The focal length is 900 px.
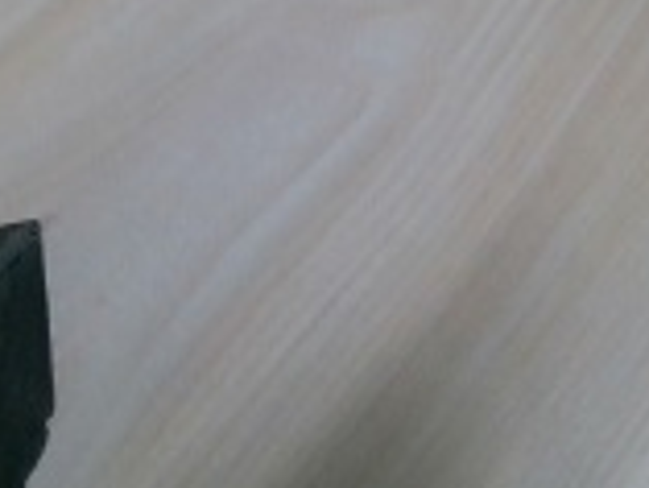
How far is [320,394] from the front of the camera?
14.6 cm

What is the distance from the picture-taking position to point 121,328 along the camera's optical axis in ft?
0.483

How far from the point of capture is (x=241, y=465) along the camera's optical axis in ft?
0.462

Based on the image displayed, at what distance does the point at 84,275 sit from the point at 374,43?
0.070 meters

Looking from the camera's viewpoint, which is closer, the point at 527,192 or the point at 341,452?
the point at 341,452

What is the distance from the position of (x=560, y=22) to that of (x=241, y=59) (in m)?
0.064

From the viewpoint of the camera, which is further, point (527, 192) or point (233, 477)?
point (527, 192)

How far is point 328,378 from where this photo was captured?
0.482ft

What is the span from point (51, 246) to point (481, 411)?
7.7 cm

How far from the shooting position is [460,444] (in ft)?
0.475

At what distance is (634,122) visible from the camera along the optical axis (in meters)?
0.171

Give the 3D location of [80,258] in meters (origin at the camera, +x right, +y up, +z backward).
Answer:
(-0.041, -0.002, -0.151)

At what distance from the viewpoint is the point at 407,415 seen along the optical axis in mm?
146

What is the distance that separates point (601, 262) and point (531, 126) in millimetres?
29

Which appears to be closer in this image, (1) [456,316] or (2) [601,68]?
(1) [456,316]

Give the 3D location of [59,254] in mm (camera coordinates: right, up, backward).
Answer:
(-45, -2, -151)

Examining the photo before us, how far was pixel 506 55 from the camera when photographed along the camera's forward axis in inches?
6.88

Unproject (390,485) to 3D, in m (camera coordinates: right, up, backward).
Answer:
(0.010, -0.038, -0.141)

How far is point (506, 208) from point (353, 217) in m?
0.028

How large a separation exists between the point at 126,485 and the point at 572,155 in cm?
9.8

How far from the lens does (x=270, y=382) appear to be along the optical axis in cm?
14.6
